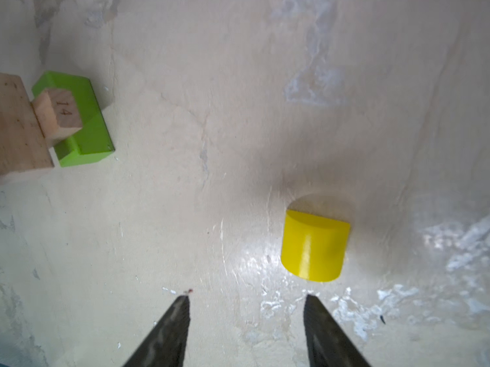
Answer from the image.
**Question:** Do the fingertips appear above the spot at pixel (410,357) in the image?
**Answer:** yes

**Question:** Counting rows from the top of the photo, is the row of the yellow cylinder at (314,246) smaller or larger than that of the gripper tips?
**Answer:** smaller

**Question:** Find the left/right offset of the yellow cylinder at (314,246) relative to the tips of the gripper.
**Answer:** right by 3.6cm

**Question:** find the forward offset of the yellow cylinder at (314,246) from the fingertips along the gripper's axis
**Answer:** 2.7cm

